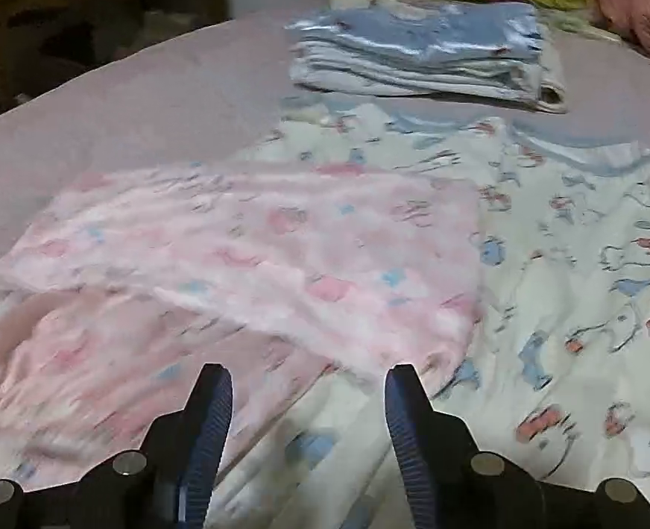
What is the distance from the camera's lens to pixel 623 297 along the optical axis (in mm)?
211

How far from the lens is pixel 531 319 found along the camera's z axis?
20.7 centimetres

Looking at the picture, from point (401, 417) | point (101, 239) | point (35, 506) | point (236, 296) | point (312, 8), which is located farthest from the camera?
point (312, 8)

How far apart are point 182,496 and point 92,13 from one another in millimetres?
1645

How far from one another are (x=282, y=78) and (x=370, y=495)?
50.6 cm

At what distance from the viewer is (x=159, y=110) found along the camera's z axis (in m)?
0.48

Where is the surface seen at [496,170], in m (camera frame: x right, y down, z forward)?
(0.128, -0.069, 0.320)

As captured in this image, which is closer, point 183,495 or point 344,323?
point 183,495

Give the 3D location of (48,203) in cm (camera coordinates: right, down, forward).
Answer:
(-23.1, -5.1, 33.1)

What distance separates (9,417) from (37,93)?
1.48 metres

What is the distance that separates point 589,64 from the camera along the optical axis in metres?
0.62

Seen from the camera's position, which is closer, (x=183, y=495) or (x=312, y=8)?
(x=183, y=495)

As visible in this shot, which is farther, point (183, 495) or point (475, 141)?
point (475, 141)

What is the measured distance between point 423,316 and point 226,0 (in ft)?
5.31

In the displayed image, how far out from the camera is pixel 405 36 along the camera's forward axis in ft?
1.49

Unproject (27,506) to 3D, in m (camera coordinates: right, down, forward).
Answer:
(-0.054, 0.045, 0.062)

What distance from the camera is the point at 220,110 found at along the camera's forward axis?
465 millimetres

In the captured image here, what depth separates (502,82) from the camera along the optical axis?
1.424ft

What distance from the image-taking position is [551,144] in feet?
1.22

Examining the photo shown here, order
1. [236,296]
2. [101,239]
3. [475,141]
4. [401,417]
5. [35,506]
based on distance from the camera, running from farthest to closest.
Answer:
[475,141], [101,239], [236,296], [401,417], [35,506]

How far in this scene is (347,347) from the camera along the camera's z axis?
194 millimetres

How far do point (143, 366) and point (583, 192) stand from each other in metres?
0.32

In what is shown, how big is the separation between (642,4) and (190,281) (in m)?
0.96
